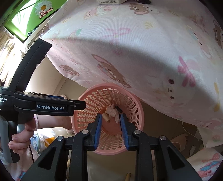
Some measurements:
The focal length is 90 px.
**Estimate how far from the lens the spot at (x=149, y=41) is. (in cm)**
I'd estimate 6.5 cm.

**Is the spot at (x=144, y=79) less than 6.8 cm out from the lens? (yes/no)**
no

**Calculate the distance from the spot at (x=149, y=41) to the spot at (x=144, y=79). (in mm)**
roughly 45 mm

